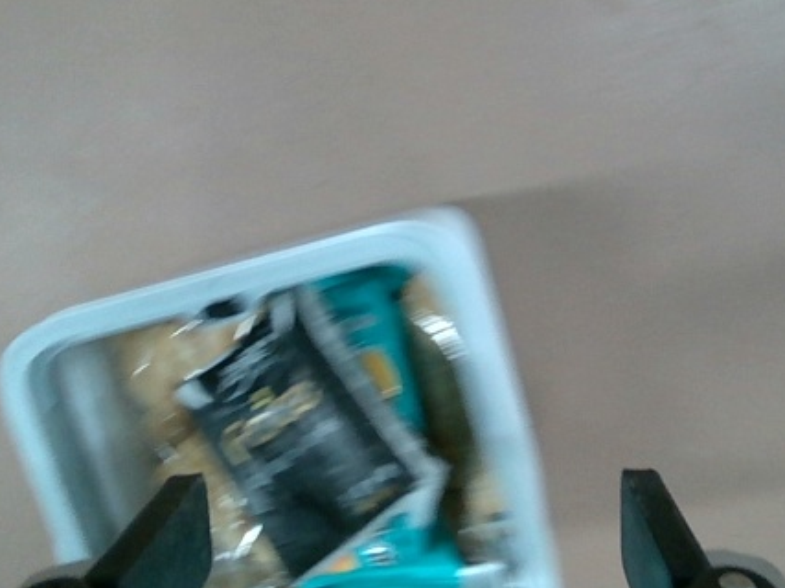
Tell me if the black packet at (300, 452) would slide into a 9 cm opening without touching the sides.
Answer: yes
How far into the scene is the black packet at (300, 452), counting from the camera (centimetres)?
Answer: 21.1 cm
